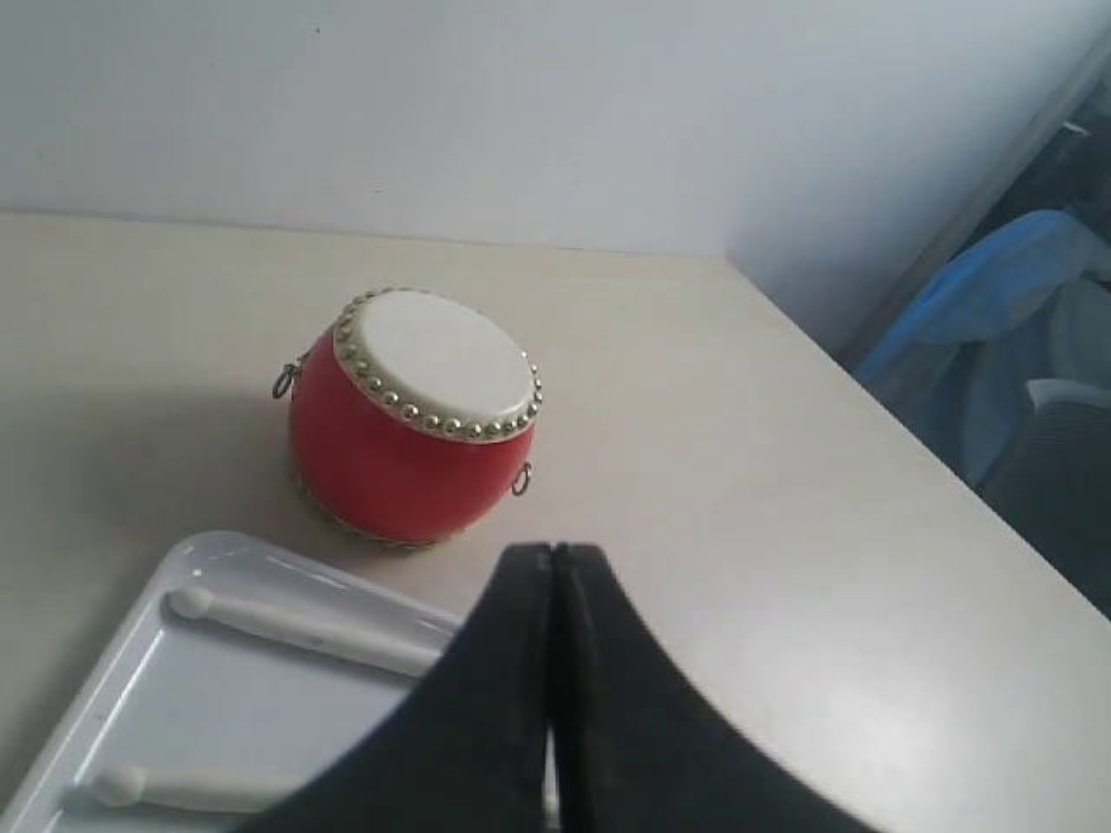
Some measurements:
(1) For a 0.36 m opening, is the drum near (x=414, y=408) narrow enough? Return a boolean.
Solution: True
